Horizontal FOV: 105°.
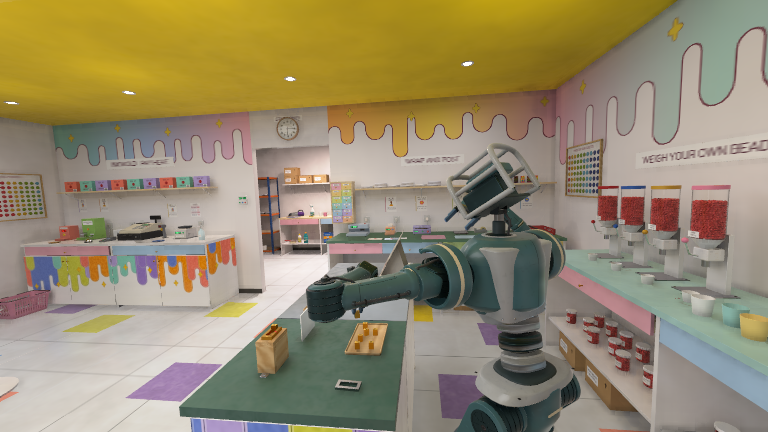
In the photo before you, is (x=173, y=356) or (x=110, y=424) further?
(x=173, y=356)

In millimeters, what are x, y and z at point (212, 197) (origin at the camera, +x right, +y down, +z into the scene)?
(-2442, -263, 4244)

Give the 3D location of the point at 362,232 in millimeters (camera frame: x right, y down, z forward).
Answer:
(-270, 208, 3748)

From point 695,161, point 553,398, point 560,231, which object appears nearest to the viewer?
point 553,398

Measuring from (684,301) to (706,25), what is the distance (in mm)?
1562

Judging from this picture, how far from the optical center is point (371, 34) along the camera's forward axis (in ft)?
7.059

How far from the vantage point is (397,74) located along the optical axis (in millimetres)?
2926

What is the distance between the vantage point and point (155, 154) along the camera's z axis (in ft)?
14.081

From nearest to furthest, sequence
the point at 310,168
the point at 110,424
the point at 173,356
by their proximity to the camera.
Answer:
1. the point at 110,424
2. the point at 173,356
3. the point at 310,168

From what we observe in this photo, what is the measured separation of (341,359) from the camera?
1025mm

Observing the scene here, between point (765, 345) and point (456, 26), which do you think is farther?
point (456, 26)

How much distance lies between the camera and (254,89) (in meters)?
3.208

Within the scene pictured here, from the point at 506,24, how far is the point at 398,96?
5.561 ft

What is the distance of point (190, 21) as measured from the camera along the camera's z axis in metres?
1.912

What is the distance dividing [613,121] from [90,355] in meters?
5.103

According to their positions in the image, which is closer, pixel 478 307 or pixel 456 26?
pixel 478 307

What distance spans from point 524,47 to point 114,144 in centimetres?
545.2

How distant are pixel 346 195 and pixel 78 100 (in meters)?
3.178

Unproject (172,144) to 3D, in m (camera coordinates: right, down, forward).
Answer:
(-3.012, -1.018, 4.244)

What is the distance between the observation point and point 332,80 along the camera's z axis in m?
3.025

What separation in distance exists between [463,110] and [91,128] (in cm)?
533.1

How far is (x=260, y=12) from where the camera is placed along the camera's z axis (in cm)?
184.3

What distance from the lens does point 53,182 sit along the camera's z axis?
4458 mm
